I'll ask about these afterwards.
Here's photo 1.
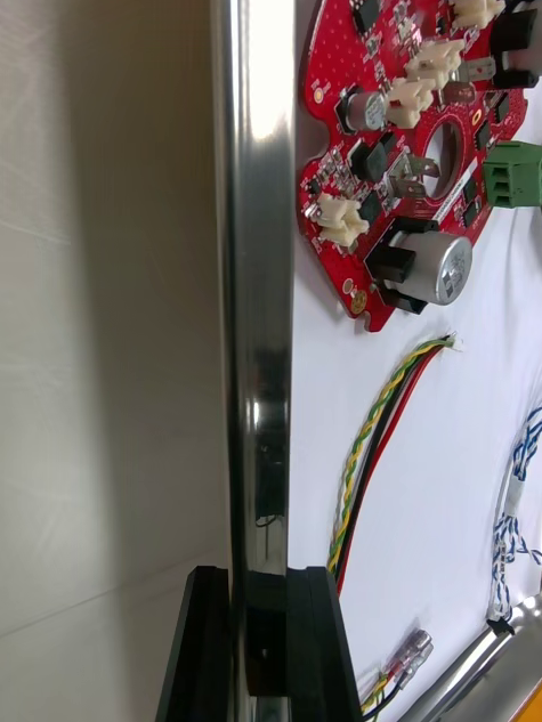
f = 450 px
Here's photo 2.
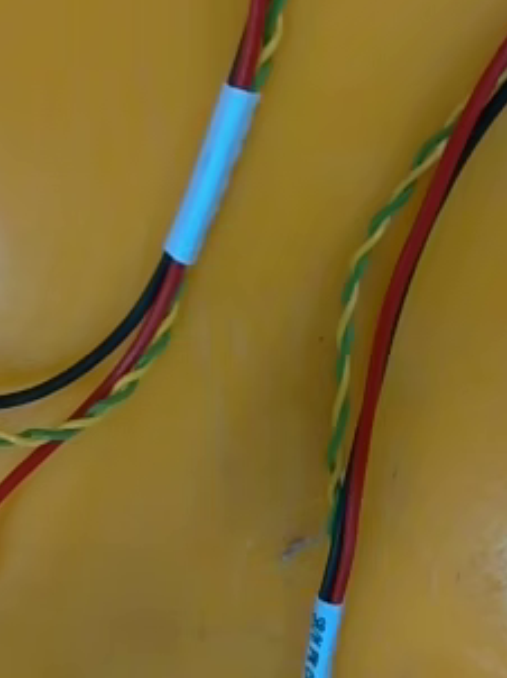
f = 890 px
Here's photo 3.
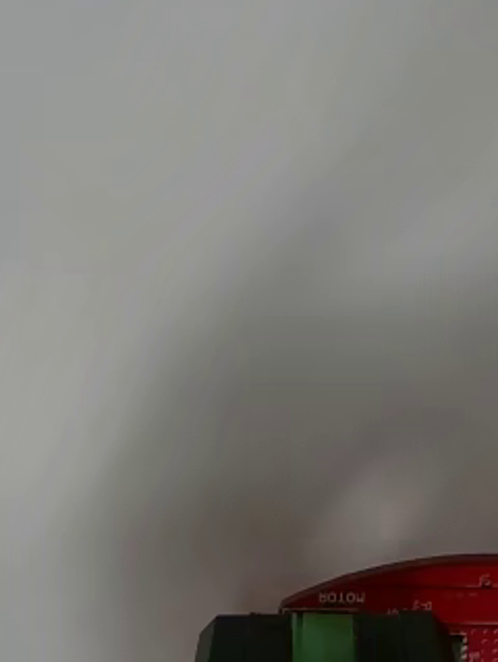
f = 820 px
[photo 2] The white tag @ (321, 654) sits 14.1 centimetres from the camera.
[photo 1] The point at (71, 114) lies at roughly 8.9 centimetres from the camera.
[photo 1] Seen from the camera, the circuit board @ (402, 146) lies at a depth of 14.3 centimetres.
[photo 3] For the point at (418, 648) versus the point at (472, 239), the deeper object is the point at (472, 239).
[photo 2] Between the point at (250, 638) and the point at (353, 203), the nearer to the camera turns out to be the point at (353, 203).
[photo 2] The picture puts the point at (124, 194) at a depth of 11.6 centimetres.
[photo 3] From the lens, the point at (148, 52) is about 11.1 centimetres away.
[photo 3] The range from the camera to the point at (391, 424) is 12.9 centimetres.
